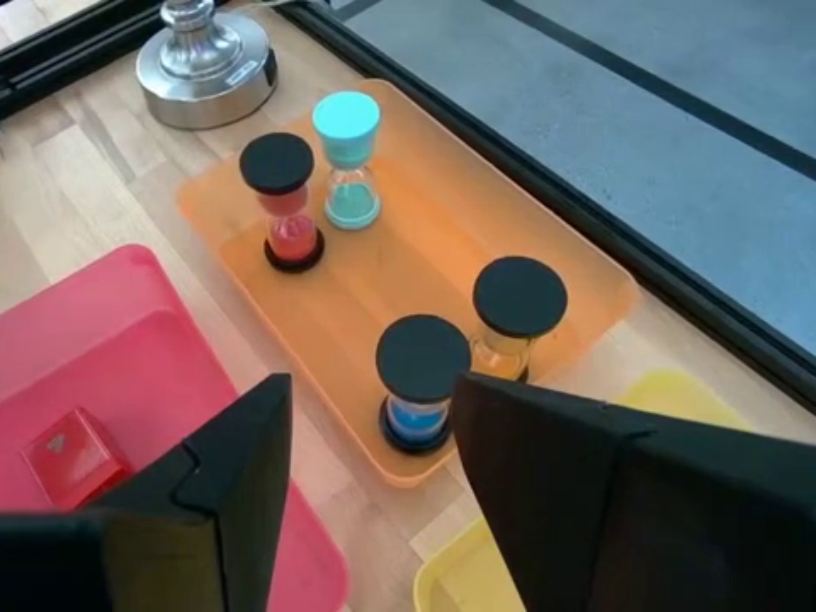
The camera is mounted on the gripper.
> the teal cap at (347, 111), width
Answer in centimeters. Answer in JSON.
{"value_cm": 3.9}
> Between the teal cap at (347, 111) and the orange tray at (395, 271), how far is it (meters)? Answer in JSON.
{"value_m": 0.120}
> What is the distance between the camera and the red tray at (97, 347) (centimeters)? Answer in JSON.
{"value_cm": 40.3}
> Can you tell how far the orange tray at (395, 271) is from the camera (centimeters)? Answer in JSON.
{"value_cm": 41.5}
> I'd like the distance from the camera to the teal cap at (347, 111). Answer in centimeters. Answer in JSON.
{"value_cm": 36.4}
